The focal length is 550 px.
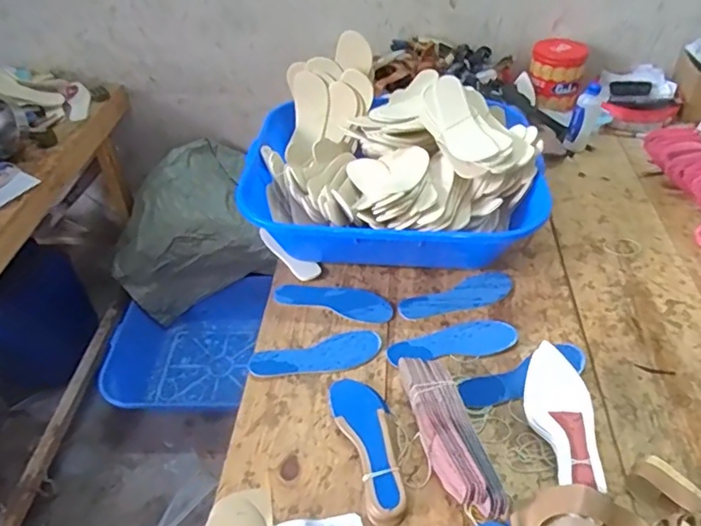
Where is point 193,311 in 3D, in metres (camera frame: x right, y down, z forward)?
(-0.574, 0.178, 2.021)

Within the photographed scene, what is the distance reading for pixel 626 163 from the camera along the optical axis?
1459mm

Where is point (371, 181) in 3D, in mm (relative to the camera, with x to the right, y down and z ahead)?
(43, -168, 1142)

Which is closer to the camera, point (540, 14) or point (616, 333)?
point (616, 333)

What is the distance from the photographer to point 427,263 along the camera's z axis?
1.15 meters

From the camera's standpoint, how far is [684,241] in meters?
1.22

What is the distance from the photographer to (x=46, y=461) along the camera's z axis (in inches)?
61.48

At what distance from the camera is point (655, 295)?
110.6 cm

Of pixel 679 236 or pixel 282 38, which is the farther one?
pixel 282 38

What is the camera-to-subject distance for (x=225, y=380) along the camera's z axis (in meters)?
1.90

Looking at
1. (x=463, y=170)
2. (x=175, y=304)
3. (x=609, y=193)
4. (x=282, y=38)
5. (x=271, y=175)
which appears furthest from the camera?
(x=175, y=304)

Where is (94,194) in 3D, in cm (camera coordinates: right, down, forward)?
(-101.1, -27.0, 217.3)

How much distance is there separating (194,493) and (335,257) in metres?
0.90

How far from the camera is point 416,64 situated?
1.63m

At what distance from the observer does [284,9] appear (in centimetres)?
171.9

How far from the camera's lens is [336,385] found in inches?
37.90

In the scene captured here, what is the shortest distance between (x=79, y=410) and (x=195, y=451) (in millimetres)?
394

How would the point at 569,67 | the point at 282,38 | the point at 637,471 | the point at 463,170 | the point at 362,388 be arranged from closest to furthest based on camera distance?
1. the point at 637,471
2. the point at 362,388
3. the point at 463,170
4. the point at 569,67
5. the point at 282,38

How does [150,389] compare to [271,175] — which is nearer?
[271,175]

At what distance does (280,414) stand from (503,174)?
0.63 metres

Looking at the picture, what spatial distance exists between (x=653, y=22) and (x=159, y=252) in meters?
1.71

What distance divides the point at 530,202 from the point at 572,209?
0.826 ft

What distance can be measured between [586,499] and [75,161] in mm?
1627
